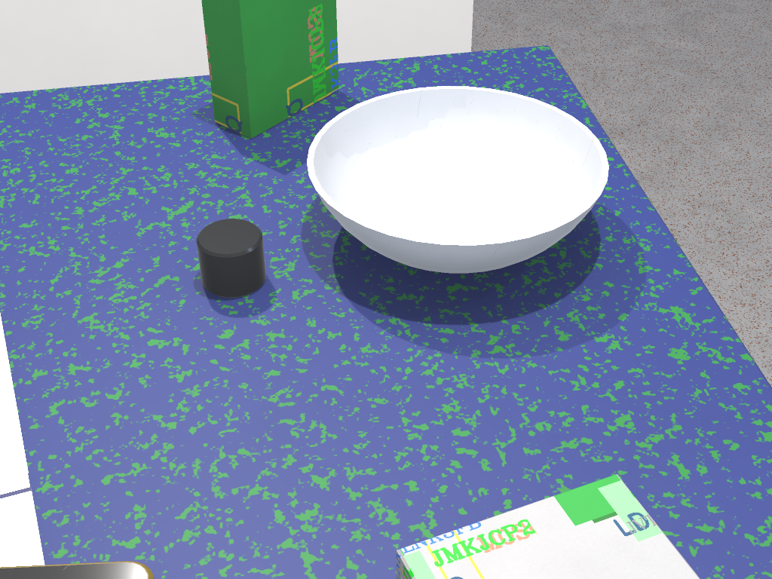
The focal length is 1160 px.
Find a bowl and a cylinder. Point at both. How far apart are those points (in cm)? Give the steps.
Bowl: pixel (457, 176), depth ≈ 60.5 cm
Cylinder: pixel (231, 258), depth ≈ 52.0 cm
Gap across the image ≈ 11.6 cm
Depth gap = 60.5 − 52.0 = 8.5 cm
Straight-line distance = √(gap across the image² + depth gap²) = √(11.6² + 8.5²) = 14.4 cm
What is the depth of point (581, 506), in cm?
34.9
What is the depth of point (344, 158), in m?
0.582
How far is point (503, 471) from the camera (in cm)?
44.9
